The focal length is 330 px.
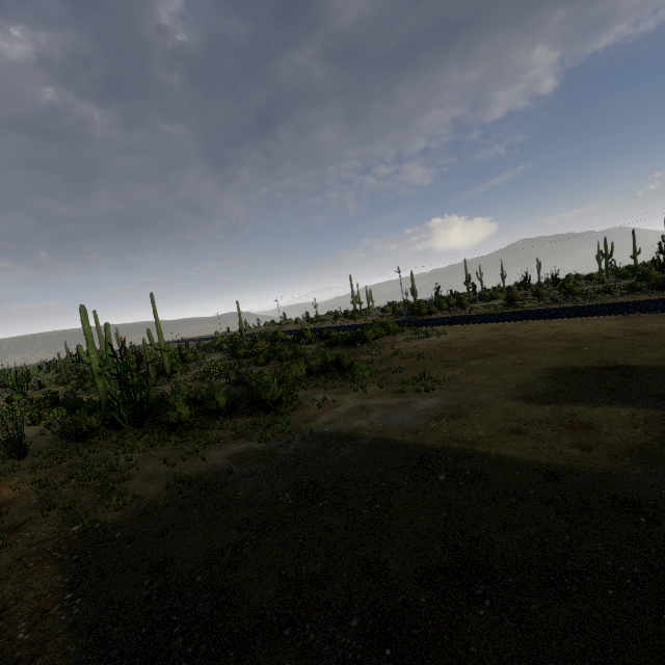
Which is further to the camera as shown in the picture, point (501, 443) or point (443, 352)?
point (443, 352)

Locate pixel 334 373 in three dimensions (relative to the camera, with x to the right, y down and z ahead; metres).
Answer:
(0.11, 2.96, 24.02)

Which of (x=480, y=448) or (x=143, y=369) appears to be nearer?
(x=480, y=448)

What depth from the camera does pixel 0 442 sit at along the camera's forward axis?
17.9 meters

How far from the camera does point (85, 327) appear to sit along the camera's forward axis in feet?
65.5

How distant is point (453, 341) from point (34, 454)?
1110 inches

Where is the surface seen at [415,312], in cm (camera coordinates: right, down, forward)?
(1324, -325, 5328)

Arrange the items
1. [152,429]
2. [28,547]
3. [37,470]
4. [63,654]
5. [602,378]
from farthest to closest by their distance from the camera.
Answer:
[152,429] → [37,470] → [602,378] → [28,547] → [63,654]

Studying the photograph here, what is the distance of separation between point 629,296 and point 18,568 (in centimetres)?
4668

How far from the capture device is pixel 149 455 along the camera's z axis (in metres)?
15.0

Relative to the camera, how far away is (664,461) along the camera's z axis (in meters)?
7.99

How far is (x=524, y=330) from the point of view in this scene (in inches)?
1051

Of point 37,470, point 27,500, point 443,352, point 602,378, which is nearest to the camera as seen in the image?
point 27,500

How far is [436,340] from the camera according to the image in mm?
29734

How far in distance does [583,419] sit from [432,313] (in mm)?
42040

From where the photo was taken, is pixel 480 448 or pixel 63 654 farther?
pixel 480 448

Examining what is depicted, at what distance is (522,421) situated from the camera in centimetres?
1147

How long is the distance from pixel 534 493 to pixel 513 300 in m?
45.6

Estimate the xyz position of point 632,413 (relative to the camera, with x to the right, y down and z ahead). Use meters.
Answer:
(9.47, 2.54, 10.51)

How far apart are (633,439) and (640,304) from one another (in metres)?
26.6

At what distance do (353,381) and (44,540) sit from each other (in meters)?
15.2

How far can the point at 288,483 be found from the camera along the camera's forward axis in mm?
10148

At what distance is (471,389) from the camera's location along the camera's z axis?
15.8 meters
